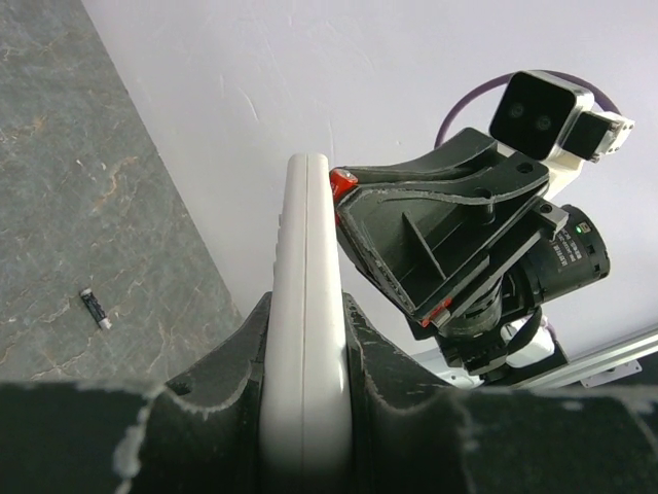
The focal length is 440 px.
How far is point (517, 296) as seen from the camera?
1.017 feet

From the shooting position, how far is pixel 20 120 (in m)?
0.43

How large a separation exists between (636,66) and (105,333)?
85.4 cm

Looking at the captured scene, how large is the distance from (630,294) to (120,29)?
1004 millimetres

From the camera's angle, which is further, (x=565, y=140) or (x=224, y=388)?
(x=565, y=140)

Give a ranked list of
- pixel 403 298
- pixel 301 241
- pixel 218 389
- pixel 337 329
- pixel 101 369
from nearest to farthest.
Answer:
pixel 218 389 < pixel 337 329 < pixel 301 241 < pixel 403 298 < pixel 101 369

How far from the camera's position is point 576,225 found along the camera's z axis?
0.29 m

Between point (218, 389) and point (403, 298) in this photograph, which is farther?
point (403, 298)

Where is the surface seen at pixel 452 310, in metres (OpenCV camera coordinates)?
(0.064, 0.033, 0.231)

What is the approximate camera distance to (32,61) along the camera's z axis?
1.612 feet

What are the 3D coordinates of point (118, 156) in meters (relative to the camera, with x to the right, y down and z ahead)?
(-0.286, -0.122, 0.590)

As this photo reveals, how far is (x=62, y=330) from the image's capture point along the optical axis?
36.9 centimetres

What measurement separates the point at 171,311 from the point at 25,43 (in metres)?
0.35

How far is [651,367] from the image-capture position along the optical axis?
0.86m

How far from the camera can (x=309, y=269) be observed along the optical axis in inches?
4.32

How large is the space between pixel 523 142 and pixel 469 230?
0.08 m

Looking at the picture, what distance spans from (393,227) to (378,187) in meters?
0.03

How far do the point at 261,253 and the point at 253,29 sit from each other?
38.7cm

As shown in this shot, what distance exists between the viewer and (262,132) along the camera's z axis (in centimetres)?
77.2

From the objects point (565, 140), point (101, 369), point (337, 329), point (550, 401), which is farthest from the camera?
point (101, 369)

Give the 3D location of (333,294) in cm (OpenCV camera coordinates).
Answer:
(0.1, 1.1, 10.4)

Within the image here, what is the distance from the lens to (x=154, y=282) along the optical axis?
542 millimetres

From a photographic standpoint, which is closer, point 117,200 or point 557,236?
point 557,236
